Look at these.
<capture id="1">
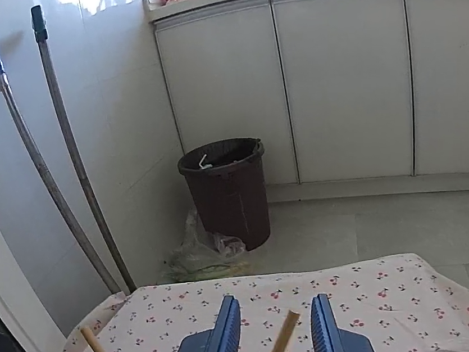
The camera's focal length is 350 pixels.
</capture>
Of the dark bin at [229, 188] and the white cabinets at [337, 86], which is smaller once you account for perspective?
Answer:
The dark bin.
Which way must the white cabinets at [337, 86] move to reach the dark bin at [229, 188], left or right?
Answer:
Left.
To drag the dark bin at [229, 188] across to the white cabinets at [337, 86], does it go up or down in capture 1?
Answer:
Up.
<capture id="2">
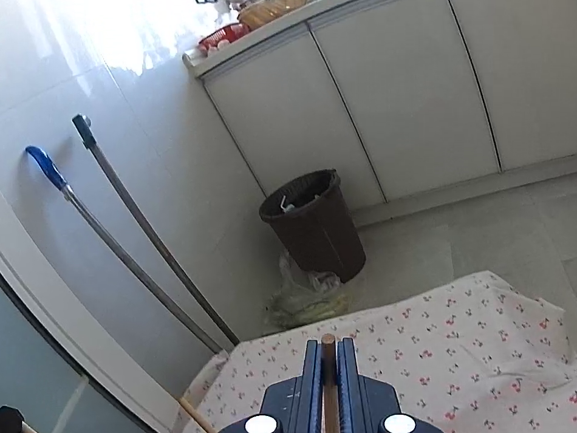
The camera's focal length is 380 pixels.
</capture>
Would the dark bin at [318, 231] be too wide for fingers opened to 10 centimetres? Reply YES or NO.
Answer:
YES.
